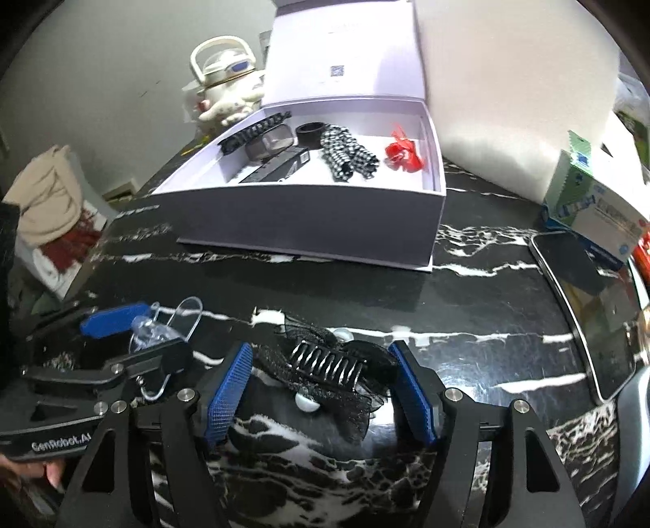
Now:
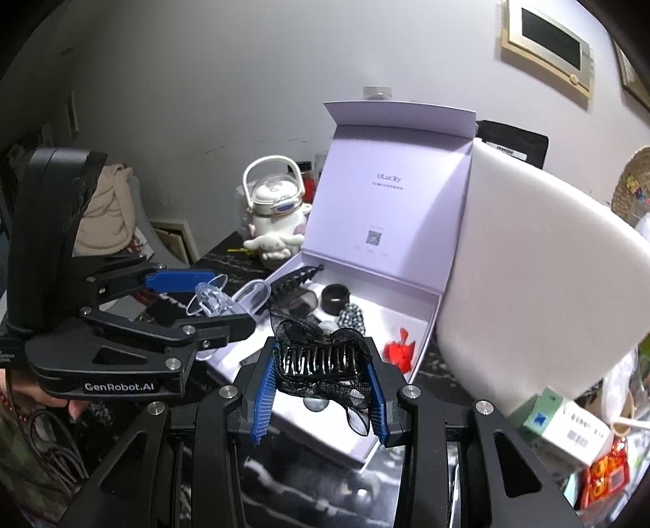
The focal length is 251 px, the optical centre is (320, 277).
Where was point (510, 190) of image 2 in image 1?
out of view
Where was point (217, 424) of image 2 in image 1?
on the gripper
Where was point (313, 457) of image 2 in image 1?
[353, 272]
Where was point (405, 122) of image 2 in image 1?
out of view
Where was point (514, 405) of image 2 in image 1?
[546, 178]
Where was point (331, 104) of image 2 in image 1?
out of view
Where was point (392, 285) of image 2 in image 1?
[369, 104]
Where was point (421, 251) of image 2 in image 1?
[389, 70]
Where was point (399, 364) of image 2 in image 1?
[408, 159]
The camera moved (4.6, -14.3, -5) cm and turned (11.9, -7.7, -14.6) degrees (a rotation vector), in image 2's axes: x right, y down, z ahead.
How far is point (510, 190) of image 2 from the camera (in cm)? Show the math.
In image 1: out of view, so can't triangulate
Estimated depth ≈ 14.9 cm
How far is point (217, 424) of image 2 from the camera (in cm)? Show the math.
In image 1: it moves with the camera, so can't triangulate
Estimated depth ≈ 6.1 cm
